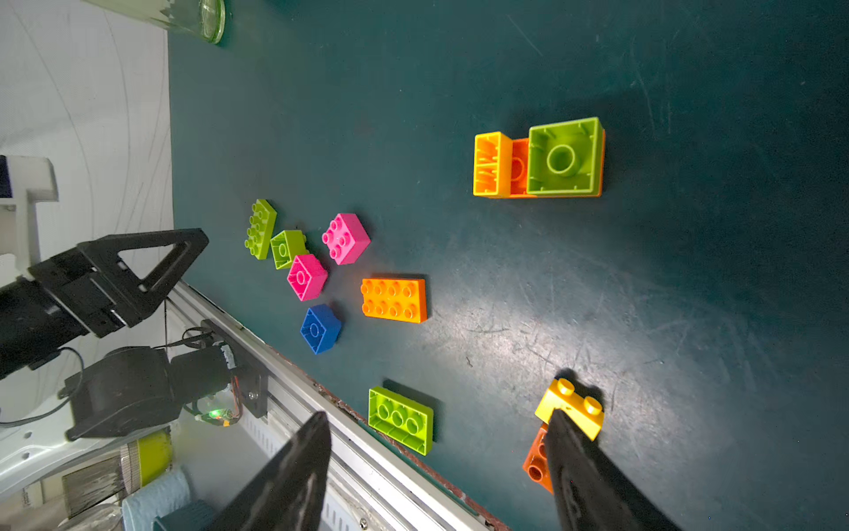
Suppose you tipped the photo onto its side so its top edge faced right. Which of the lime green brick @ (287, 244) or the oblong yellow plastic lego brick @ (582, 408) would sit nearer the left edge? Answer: The oblong yellow plastic lego brick.
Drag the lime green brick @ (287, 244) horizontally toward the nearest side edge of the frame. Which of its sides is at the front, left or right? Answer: Left.
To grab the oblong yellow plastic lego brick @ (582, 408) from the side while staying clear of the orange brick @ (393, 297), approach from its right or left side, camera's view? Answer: Right.
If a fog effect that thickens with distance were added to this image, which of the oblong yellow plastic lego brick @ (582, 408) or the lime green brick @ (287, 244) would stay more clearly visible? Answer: The oblong yellow plastic lego brick.
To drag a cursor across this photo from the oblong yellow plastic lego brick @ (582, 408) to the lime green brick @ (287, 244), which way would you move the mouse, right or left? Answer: Left.
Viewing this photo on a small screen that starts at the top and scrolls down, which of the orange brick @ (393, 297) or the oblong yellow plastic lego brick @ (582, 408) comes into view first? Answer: The orange brick.
